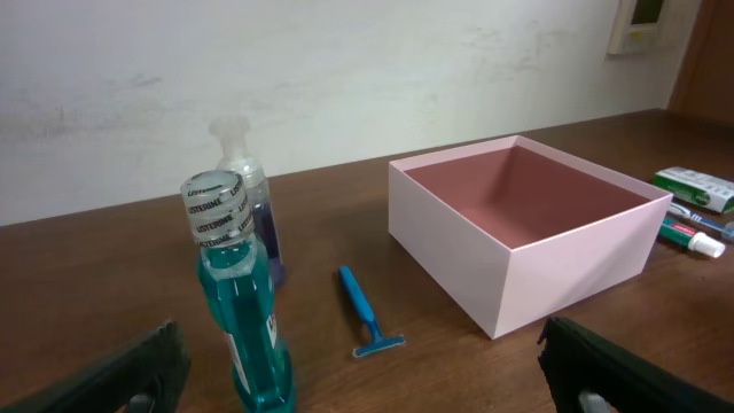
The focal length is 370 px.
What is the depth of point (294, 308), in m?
0.348
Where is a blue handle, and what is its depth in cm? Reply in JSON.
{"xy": [360, 303], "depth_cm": 33.0}
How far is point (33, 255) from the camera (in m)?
0.440
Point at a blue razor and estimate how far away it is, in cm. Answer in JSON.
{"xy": [381, 343], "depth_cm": 30.7}
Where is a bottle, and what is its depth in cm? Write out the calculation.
Location: (235, 279)
Endpoints: (207, 300), (272, 286)
Size in the image = √((272 − 207)² + (300 − 286)²) = 66 px
Actual size ≈ 3.4 cm
Distance from the camera = focal length × actual size / size in the image = 370 × 3.4 / 66 = 19.1 cm
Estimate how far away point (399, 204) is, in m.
0.415
